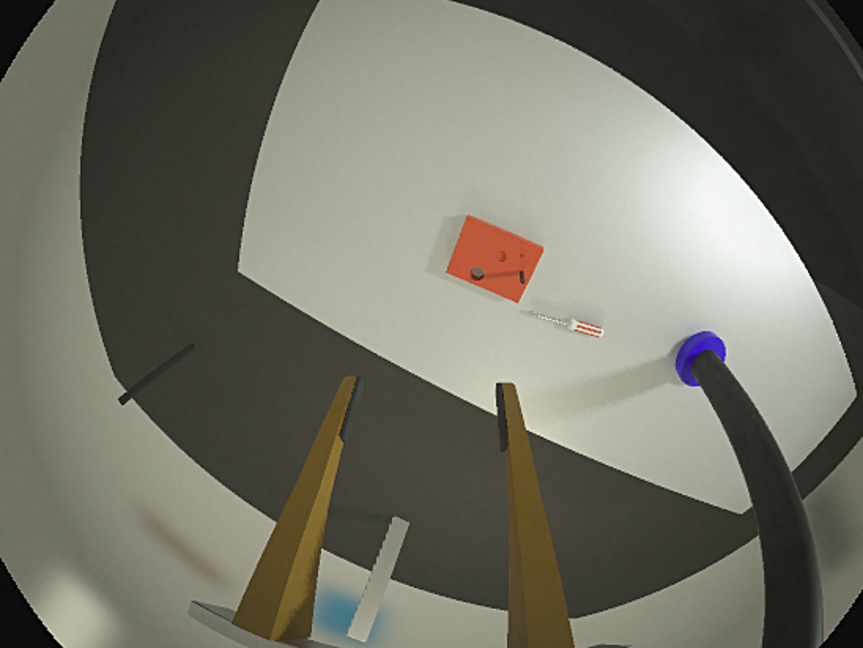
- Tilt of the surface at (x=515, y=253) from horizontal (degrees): 1 degree
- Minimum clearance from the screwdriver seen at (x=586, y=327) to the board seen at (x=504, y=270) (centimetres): 2.2 cm
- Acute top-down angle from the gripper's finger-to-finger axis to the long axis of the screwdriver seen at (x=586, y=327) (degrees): 10 degrees
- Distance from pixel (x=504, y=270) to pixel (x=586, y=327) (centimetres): 13.3 cm
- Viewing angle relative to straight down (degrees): 30 degrees
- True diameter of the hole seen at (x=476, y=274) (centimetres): 1.7 cm
